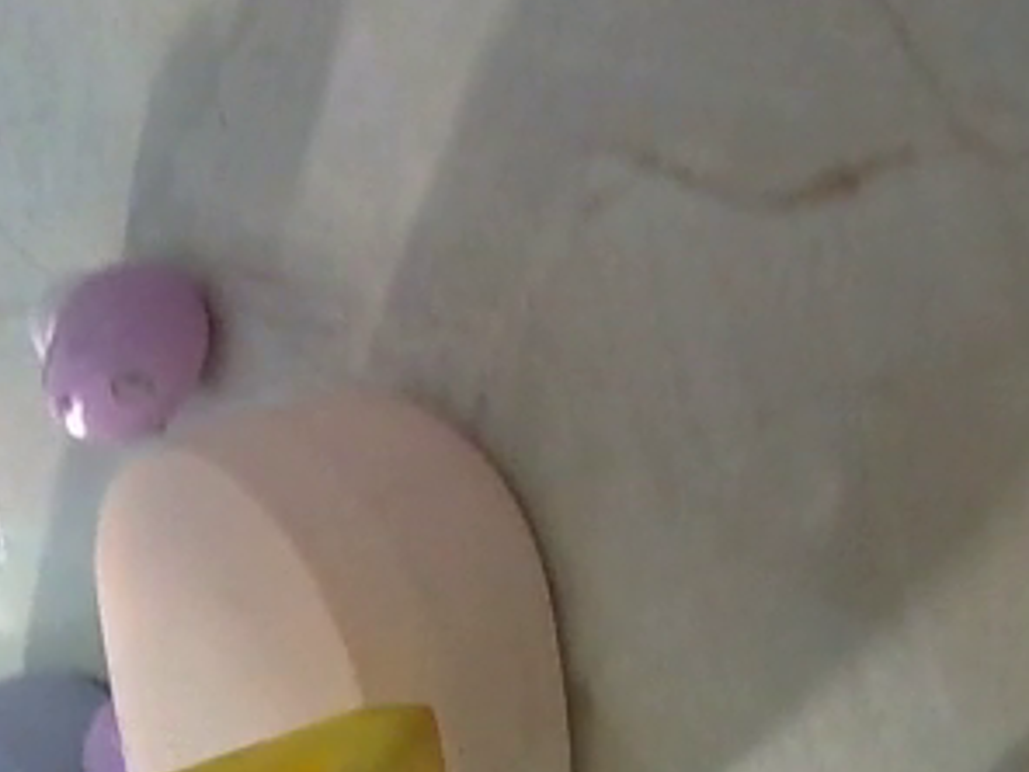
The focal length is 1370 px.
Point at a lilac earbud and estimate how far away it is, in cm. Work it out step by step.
Pixel: (130, 328)
Edges: (126, 266), (126, 439)
Size in pixels = 439 - 266 = 173 px
Actual size ≈ 1.8 cm
Depth = focal length · actual size / size in pixels = 1370 · 1.8 / 173 = 14.3 cm
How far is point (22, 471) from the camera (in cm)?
18.6
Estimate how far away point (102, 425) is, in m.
0.143
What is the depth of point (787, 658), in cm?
10.6
